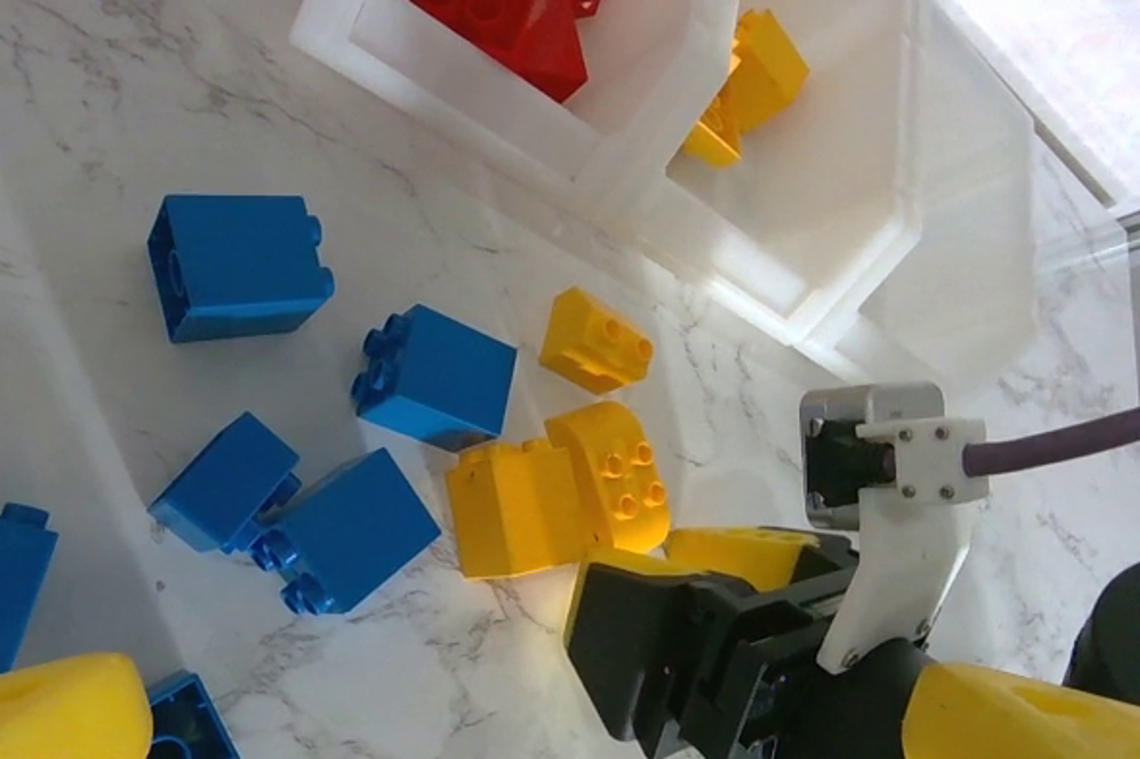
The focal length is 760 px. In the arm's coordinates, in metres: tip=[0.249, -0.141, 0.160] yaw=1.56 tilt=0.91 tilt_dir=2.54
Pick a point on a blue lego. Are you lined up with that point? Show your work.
Blue lego: at (235, 260)
Where the gripper would land if lowered vertically: (219, 647)
Offset right in the image ≈ -0.013 m (measured parallel to the ground, though from here the point appears right of the landing spot)
Offset up in the image ≈ 0.104 m
Image right, in the arm's axes = (cos(yaw), sin(yaw)) = (cos(1.56), sin(1.56)) = (0.011, 1.000)
Image up, in the arm's axes = (-sin(yaw), cos(yaw)) = (-1.000, 0.011)
Move = offset right * image right + offset up * image up = -0.013 * (0.011, 1.000) + 0.104 * (-1.000, 0.011) = (-0.104, -0.012) m
New position = tip + move = (0.249, -0.141) + (-0.104, -0.012) = (0.145, -0.153) m
Length of the move = sqrt((-0.104)^2 + (-0.012)^2) = 0.105 m
Lined up (within 0.02 m)? 0.105 >= 0.02, so no
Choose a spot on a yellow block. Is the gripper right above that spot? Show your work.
Yellow block: at (591, 347)
Where the gripper would land if lowered vertically: (219, 647)
Offset right in the image ≈ 0.114 m
Offset up in the image ≈ 0.107 m
Image right, in the arm's axes = (cos(yaw), sin(yaw)) = (cos(1.56), sin(1.56)) = (0.011, 1.000)
Image up, in the arm's axes = (-sin(yaw), cos(yaw)) = (-1.000, 0.011)
Move = offset right * image right + offset up * image up = 0.114 * (0.011, 1.000) + 0.107 * (-1.000, 0.011) = (-0.106, 0.115) m
New position = tip + move = (0.249, -0.141) + (-0.106, 0.115) = (0.143, -0.026) m
Length of the move = sqrt((-0.106)^2 + 0.115^2) = 0.156 m
Lined up (within 0.02 m)? 0.156 >= 0.02, so no
